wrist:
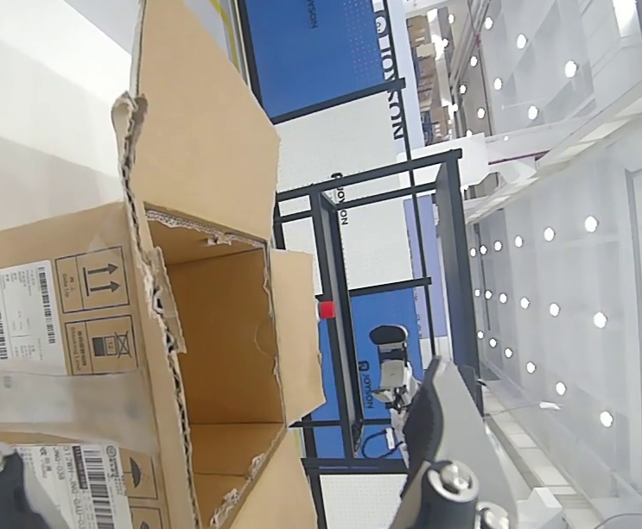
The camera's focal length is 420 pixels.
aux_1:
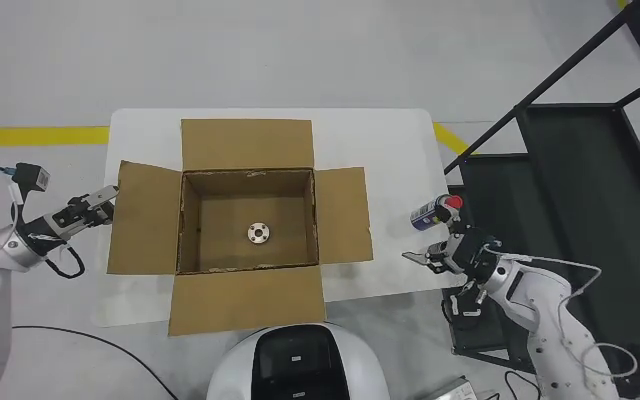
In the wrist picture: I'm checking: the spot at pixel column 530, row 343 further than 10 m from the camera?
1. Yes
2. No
2. No
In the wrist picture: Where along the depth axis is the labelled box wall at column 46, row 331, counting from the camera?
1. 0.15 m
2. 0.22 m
2. 0.22 m
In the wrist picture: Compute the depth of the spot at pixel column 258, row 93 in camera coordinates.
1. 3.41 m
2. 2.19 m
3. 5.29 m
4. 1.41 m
1. 3.41 m
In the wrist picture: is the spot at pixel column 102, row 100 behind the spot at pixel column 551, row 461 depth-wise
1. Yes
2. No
2. No
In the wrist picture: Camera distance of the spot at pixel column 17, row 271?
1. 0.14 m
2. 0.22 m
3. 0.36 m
2. 0.22 m
